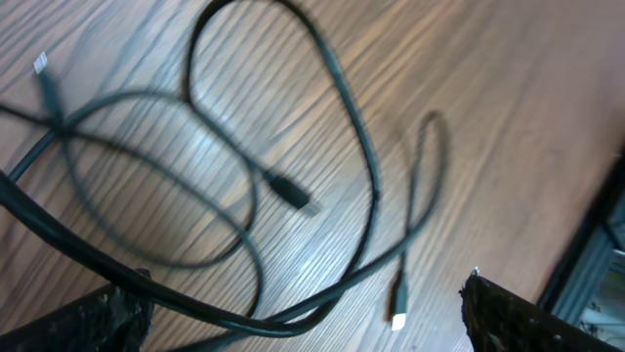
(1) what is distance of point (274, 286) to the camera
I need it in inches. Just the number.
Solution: 9.3
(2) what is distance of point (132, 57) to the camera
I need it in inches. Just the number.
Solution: 7.2
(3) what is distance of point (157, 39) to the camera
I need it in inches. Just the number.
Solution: 7.4
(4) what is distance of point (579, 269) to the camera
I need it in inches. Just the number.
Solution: 14.7
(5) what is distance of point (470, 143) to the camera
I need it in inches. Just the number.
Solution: 11.9
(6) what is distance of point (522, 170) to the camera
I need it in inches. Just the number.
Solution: 13.4
